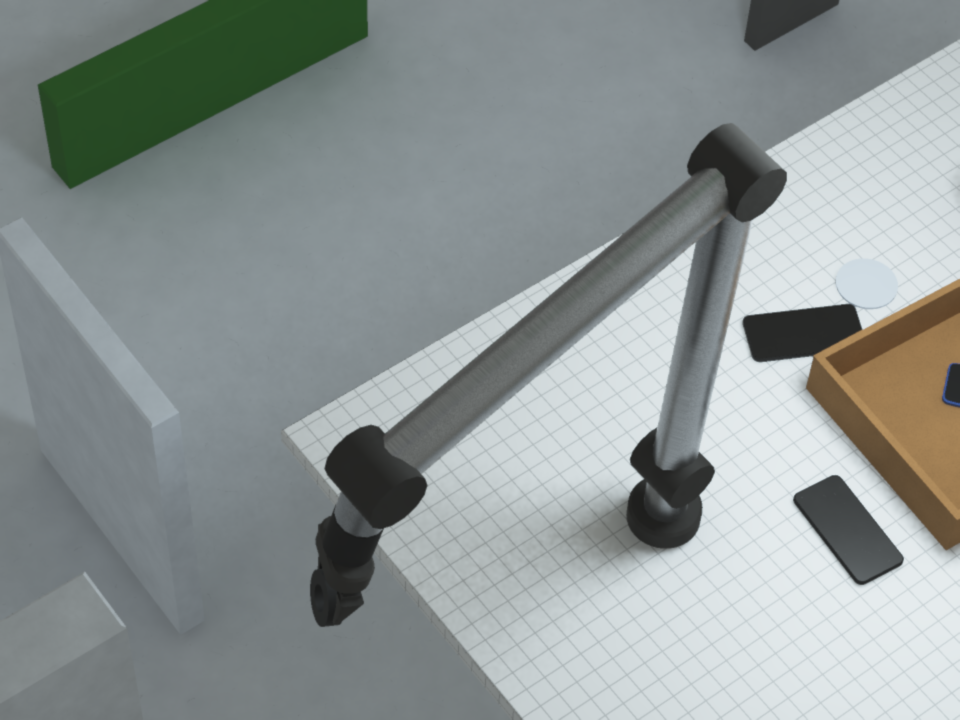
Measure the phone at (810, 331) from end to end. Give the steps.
Physical size ≈ 16.0 cm
Endpoints: (747, 339), (861, 326)
Apparent size = sqrt((861 - 747)^2 + (339 - 326)^2) = 115 px
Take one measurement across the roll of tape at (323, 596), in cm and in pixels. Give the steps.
Physical size ≈ 6.1 cm
Endpoints: (323, 572), (323, 626)
Apparent size = 626 - 572 = 54 px
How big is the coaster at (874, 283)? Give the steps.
Physical size ≈ 8.5 cm
Endpoints: (836, 283), (897, 283)
Apparent size = 897 - 836 = 61 px
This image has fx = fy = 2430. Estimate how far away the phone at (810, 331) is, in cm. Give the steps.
Depth = focal length * physical size / apparent size = 2430 * 16.0 / 115 = 338.1 cm
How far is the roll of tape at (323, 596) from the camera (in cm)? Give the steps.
Depth = focal length * physical size / apparent size = 2430 * 6.1 / 54 = 274.5 cm
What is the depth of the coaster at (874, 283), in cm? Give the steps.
Depth = focal length * physical size / apparent size = 2430 * 8.5 / 61 = 338.6 cm
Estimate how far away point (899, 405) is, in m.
3.257
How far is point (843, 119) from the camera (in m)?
3.557
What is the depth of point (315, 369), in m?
4.400
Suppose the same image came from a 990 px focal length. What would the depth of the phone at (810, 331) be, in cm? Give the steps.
Depth = focal length * physical size / apparent size = 990 * 16.0 / 115 = 137.7 cm
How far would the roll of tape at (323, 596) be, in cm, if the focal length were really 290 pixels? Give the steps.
Depth = focal length * physical size / apparent size = 290 * 6.1 / 54 = 32.8 cm
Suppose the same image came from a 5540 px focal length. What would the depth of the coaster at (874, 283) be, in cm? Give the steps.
Depth = focal length * physical size / apparent size = 5540 * 8.5 / 61 = 772.0 cm
